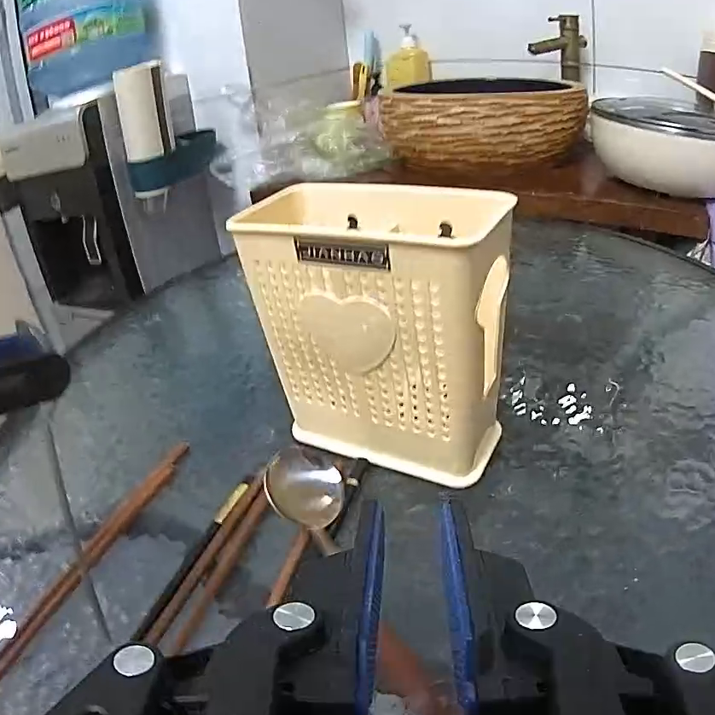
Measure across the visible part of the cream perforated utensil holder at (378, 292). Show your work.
True size ~ 16.7 cm
Edge pixels: (355, 456), (373, 184)
Size in pixels = sqrt((373 - 355)**2 + (456 - 184)**2) = 273 px
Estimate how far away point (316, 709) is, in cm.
6.4
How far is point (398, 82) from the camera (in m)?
1.044
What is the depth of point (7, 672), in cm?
20.1
